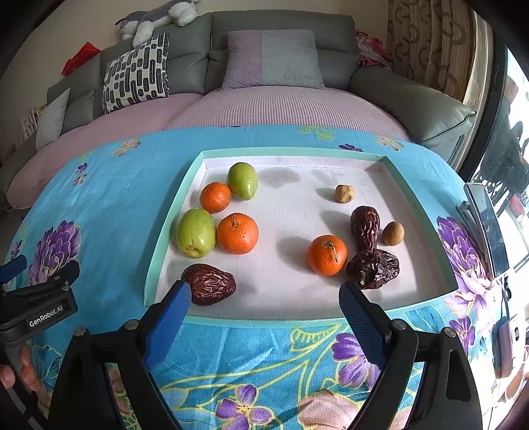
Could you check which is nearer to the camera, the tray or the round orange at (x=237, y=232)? The round orange
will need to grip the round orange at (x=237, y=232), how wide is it 3.8 centimeters
